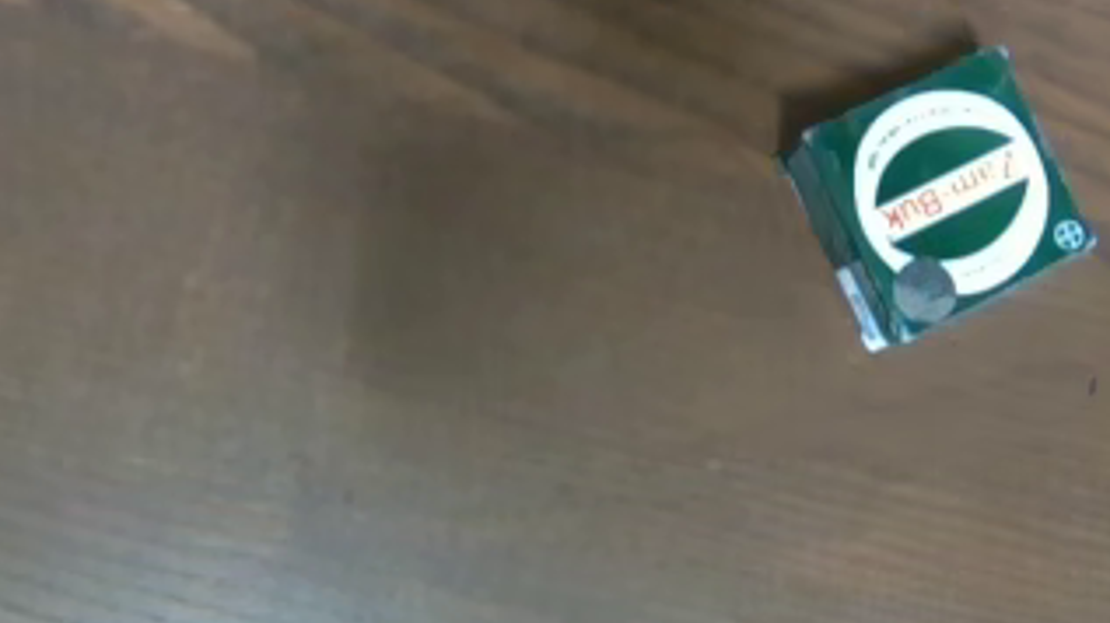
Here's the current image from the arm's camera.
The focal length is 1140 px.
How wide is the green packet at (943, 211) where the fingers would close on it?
Around 6.6 centimeters, I'd say.
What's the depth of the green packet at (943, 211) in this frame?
Depth: 30.6 centimeters.
